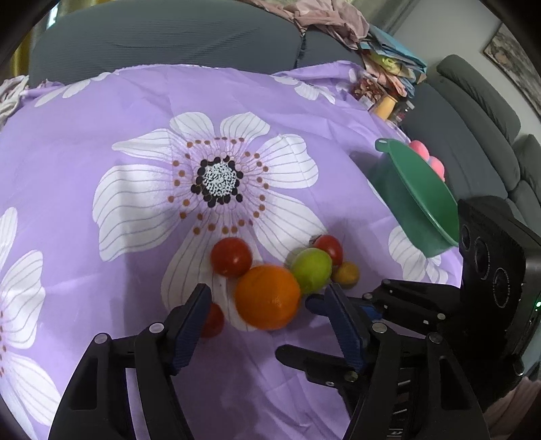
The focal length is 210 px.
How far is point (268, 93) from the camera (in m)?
0.341
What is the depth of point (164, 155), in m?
0.156
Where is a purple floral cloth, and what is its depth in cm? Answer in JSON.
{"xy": [128, 170], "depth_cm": 13.8}
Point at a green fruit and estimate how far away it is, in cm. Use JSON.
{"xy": [310, 268], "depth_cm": 15.4}
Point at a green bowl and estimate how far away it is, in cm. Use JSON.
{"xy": [410, 196], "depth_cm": 20.2}
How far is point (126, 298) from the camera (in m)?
0.098
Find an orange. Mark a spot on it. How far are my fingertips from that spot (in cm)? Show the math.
Where the fingertips would meet: pixel (269, 286), depth ≈ 13.1 cm
Orange: pixel (267, 292), depth ≈ 12.4 cm
Ahead = object depth - fingertip depth = 12.4 - 13.1 = -0.7 cm
Right of the fingertips ≈ -0.1 cm
Down from the fingertips ≈ 0.2 cm
Straight-line distance = √(ahead² + right² + down²) = √((-0.7)² + (-0.1)² + 0.2²) = 0.7 cm
